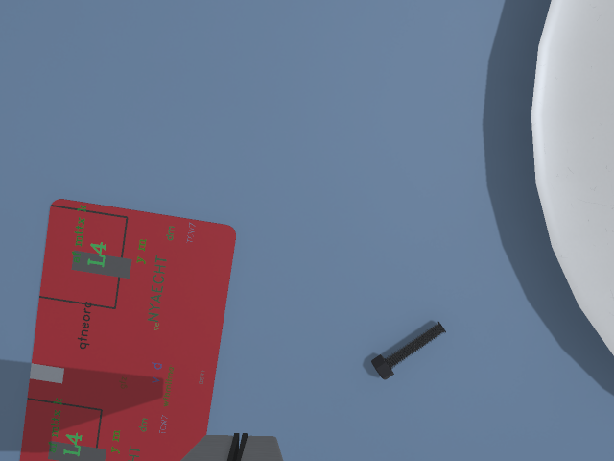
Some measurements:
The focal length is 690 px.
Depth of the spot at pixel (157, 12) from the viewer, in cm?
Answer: 19.3
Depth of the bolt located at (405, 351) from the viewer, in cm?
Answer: 20.0
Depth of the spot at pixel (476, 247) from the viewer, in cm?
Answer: 20.2
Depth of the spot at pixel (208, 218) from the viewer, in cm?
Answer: 19.9
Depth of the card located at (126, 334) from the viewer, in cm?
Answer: 20.1
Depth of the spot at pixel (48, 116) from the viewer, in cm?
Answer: 19.5
